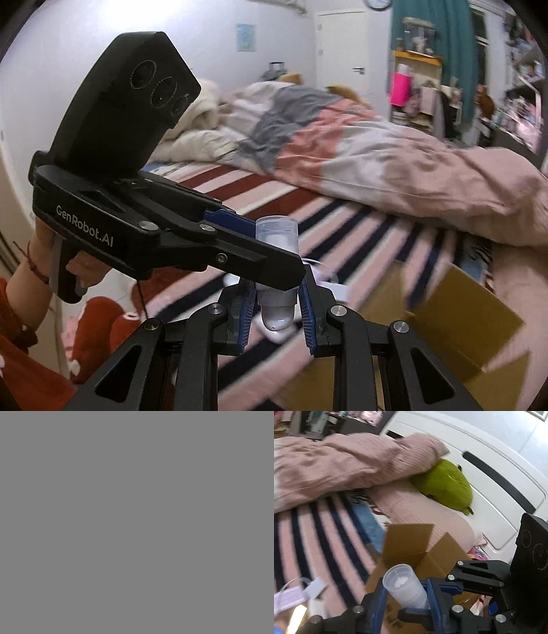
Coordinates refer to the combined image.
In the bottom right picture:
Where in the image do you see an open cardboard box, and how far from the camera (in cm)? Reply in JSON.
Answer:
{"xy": [408, 546], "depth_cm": 29.2}

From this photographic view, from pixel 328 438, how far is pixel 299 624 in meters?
0.747

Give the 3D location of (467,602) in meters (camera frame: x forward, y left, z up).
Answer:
(0.204, -0.096, -0.129)

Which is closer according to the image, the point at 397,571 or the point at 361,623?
the point at 361,623

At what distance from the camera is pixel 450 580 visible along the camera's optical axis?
12.9 centimetres

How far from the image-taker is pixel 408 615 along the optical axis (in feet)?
0.295

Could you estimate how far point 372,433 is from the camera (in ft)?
3.951

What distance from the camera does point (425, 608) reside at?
9.8 cm

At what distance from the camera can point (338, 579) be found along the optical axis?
281 millimetres

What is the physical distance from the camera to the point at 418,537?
303mm

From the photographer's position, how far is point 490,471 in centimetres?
70.2

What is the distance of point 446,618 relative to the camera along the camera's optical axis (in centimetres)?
6.8

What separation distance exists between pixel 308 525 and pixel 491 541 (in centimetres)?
80.4

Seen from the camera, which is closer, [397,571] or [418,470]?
[397,571]

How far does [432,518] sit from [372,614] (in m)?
0.495

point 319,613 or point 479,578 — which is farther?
point 319,613

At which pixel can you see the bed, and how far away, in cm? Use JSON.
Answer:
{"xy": [296, 534], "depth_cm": 30.1}

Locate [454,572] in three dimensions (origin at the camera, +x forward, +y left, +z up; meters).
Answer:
(0.139, -0.045, -0.050)

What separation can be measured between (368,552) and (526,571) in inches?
14.64
